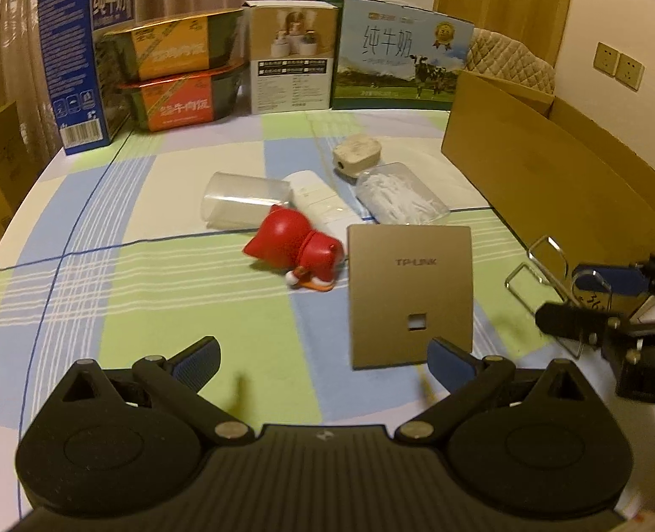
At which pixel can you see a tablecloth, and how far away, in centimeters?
[133, 291], 21.5 centimeters

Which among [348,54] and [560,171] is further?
[348,54]

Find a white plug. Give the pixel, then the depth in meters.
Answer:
(358, 153), 0.312 meters

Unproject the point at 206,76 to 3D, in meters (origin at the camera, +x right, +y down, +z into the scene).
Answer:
(-0.165, -0.257, 0.352)

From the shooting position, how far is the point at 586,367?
191 mm

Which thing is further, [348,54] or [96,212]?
[348,54]

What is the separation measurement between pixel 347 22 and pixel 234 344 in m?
0.461

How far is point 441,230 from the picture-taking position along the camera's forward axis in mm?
197

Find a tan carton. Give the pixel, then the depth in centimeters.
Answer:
[544, 164], 23.7 centimeters

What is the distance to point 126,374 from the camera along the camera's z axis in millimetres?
84

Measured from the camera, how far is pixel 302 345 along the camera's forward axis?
200mm

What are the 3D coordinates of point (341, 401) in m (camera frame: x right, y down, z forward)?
(0.008, 0.081, 0.176)

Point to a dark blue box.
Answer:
[67, 79]

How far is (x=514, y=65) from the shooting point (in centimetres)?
58.5

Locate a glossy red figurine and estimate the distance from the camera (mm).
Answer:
(296, 244), 224 mm

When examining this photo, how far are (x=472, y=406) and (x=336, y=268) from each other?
17.5 centimetres

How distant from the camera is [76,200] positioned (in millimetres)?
283

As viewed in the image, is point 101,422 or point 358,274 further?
point 358,274

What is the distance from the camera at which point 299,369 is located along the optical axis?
0.620 ft

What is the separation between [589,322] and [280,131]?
0.417 m

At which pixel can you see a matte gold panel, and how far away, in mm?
[411, 291], 194 mm

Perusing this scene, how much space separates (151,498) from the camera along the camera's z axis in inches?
1.43

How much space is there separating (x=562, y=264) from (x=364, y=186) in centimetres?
21.1
